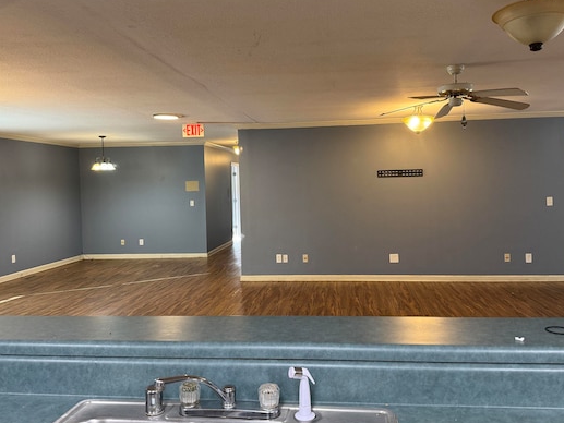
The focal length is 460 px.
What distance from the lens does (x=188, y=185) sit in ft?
30.8

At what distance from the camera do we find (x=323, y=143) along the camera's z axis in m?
6.72

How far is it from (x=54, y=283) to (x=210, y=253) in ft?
10.3

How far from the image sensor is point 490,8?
2.26 meters

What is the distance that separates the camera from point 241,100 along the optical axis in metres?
4.75

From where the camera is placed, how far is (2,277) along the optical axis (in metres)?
7.48

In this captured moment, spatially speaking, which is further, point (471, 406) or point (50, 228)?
point (50, 228)

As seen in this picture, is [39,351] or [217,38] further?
[217,38]

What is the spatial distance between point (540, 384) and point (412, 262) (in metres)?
5.53

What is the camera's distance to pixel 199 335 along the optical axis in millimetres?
1432

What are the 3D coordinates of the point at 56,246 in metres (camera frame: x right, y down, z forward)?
(-4.26, 0.66, 8.83)

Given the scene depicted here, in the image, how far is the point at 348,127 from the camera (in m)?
6.65

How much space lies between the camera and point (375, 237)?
670 centimetres

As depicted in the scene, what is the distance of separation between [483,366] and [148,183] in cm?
891

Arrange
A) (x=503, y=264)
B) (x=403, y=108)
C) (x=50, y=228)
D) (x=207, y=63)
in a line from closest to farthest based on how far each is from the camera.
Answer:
(x=207, y=63)
(x=403, y=108)
(x=503, y=264)
(x=50, y=228)

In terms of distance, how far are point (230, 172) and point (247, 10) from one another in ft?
31.3

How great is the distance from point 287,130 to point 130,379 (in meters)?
5.68

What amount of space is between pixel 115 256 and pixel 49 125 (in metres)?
3.83

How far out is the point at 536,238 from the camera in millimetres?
6352

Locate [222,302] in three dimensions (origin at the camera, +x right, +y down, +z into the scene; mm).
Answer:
(-738, 1121, 5732)

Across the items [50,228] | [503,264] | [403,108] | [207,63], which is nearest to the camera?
[207,63]

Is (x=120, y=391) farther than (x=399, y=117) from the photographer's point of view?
No

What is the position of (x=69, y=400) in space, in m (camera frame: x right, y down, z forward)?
(-0.63, 0.56, 1.40)
